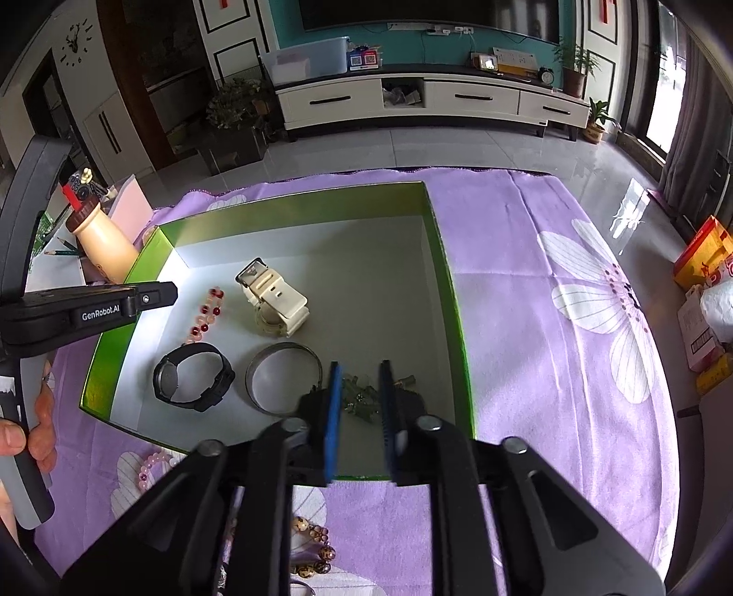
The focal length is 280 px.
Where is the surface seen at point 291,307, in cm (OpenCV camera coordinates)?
(-4.5, 0.6, 17.5)

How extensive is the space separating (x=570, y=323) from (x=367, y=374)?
0.182 m

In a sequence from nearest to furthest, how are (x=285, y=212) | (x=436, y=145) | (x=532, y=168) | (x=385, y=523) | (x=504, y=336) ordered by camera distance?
(x=385, y=523)
(x=504, y=336)
(x=285, y=212)
(x=532, y=168)
(x=436, y=145)

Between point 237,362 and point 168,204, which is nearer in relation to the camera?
point 237,362

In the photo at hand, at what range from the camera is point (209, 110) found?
1.297 metres

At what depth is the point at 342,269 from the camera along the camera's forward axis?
259mm

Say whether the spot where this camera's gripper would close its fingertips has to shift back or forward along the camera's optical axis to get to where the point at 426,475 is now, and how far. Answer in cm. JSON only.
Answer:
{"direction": "back", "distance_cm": 7.0}

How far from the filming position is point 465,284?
23.5 cm

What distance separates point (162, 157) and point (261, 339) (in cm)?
272.5

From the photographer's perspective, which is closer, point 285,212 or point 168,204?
point 285,212

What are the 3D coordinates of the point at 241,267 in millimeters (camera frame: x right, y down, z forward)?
(-128, -34, 280)

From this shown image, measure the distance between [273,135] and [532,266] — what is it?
179.3 centimetres

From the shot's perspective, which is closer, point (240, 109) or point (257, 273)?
point (257, 273)

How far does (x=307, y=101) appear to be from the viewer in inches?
51.27

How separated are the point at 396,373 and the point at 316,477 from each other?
0.455ft

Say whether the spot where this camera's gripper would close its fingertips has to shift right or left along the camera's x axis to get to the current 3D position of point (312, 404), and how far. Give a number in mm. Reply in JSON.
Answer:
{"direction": "left", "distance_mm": 18}

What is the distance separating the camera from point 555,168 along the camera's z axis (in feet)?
3.739

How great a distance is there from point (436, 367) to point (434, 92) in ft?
5.387

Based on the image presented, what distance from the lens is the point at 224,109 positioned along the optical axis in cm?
132.6

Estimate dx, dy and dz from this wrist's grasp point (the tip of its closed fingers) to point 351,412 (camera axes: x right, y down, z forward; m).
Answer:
(-0.008, 0.041, 0.052)

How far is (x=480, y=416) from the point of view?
6.69 inches

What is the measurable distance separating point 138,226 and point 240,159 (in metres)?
1.292

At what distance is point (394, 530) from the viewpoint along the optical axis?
132 millimetres

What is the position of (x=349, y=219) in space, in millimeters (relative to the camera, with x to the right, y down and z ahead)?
(-11, -70, 242)

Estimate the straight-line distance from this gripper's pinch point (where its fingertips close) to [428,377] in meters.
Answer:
0.078

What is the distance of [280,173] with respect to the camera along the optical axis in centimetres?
131.2

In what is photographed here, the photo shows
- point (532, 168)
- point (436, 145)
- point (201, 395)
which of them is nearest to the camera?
point (201, 395)
